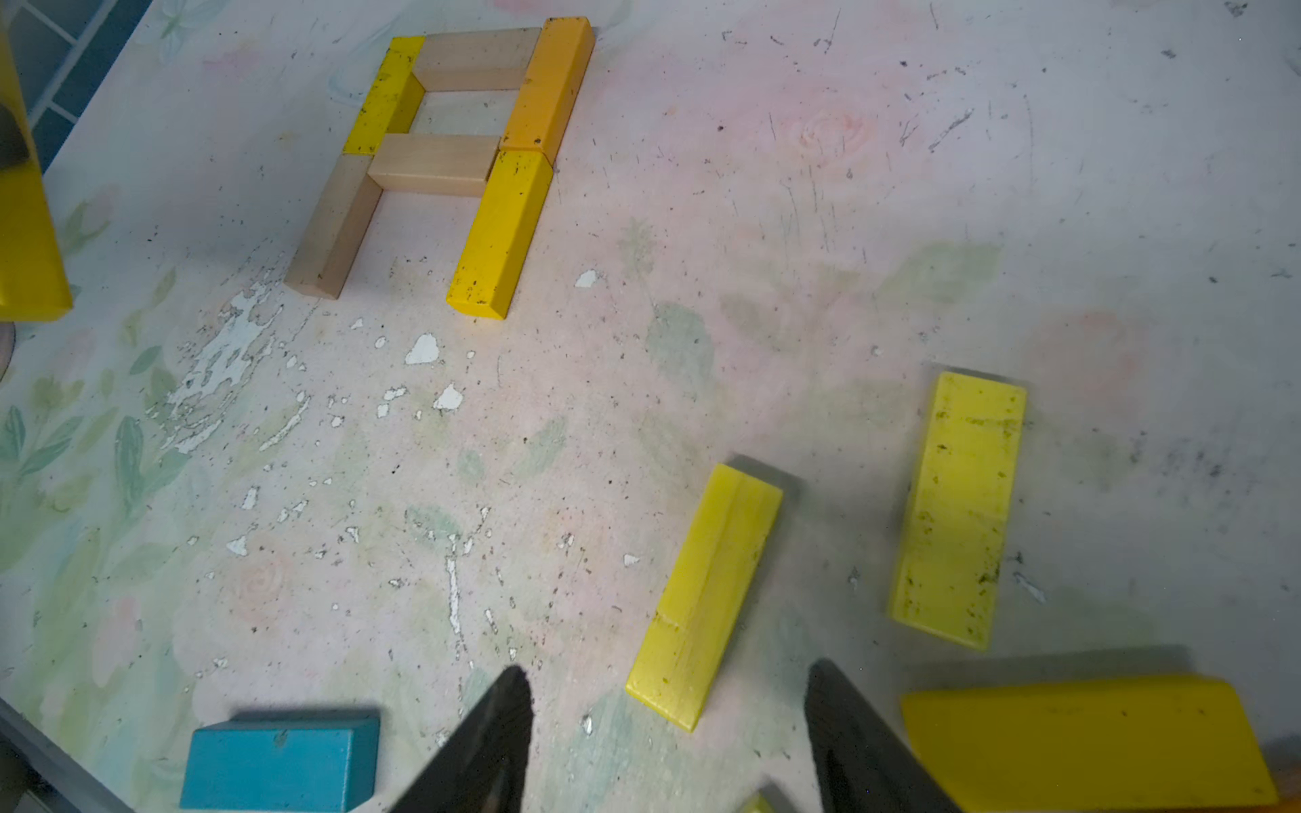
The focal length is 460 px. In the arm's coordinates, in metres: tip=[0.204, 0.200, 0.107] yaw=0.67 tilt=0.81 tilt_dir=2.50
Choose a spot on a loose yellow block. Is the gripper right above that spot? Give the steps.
Loose yellow block: pixel (703, 598)
Going straight down, the gripper lands at: (715, 638)
Gap right in the image ≈ -0.005 m
Gap up in the image ≈ 0.013 m
Image right, in the arm's axes = (cos(yaw), sin(yaw)) = (cos(0.67), sin(0.67)) = (0.784, 0.621)
Image up, in the arm's axes = (-sin(yaw), cos(yaw)) = (-0.621, 0.784)
Move = gap right × image right + gap up × image up = -0.005 × (0.784, 0.621) + 0.013 × (-0.621, 0.784) = (-0.012, 0.007) m
Target = tip + move = (0.204, 0.200) + (-0.012, 0.007) = (0.192, 0.207) m
Length of the move = √((-0.012)² + 0.007²) = 0.014 m
Lined up (within 0.02 m)? 0.014 < 0.02, so yes
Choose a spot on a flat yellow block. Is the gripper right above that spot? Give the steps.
Flat yellow block: pixel (957, 507)
Going straight down, the gripper lands at: (715, 638)
Gap right in the image ≈ 0.088 m
Gap up in the image ≈ 0.044 m
Image right, in the arm's axes = (cos(yaw), sin(yaw)) = (cos(0.67), sin(0.67)) = (0.784, 0.621)
Image up, in the arm's axes = (-sin(yaw), cos(yaw)) = (-0.621, 0.784)
Move = gap right × image right + gap up × image up = 0.088 × (0.784, 0.621) + 0.044 × (-0.621, 0.784) = (0.042, 0.089) m
Target = tip + move = (0.204, 0.200) + (0.042, 0.089) = (0.246, 0.289) m
Length of the move = √(0.042² + 0.089²) = 0.098 m
Lined up (within 0.02 m)? 0.098 ≥ 0.02, so no
